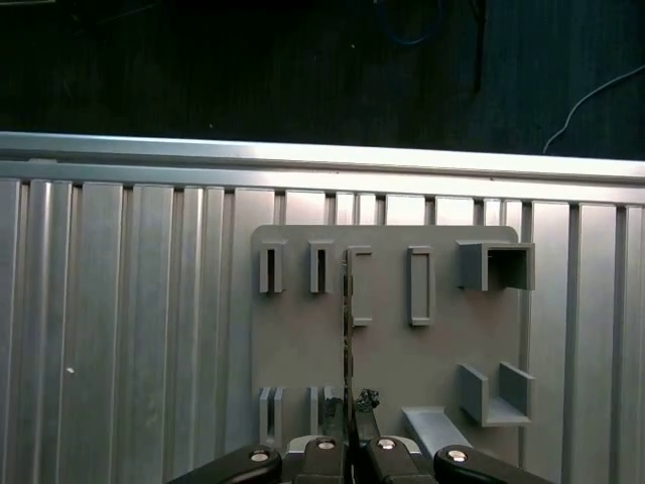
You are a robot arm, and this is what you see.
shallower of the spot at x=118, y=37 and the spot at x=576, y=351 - the spot at x=576, y=351
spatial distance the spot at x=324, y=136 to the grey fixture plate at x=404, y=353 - 0.928 metres
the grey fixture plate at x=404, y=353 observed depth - 0.308 metres
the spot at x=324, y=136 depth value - 1.144 metres
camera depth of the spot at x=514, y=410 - 0.283 metres
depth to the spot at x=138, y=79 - 1.128 metres
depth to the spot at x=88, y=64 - 1.126 metres
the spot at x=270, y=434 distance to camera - 0.287 metres
